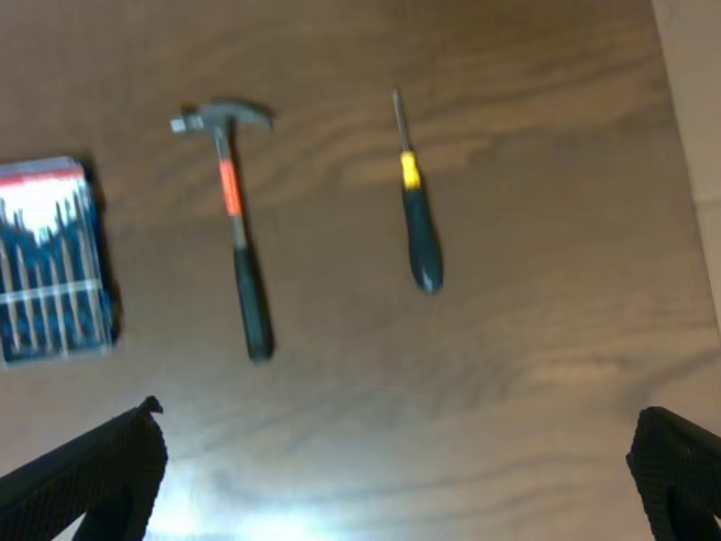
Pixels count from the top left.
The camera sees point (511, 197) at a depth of 36.7 centimeters.
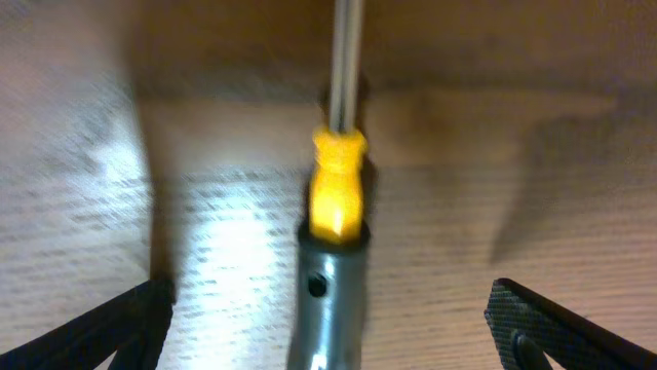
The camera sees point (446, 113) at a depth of 7.7 centimeters.
